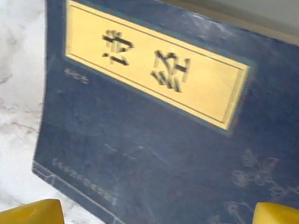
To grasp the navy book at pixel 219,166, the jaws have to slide right.
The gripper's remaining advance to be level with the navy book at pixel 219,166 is 0.039 m.
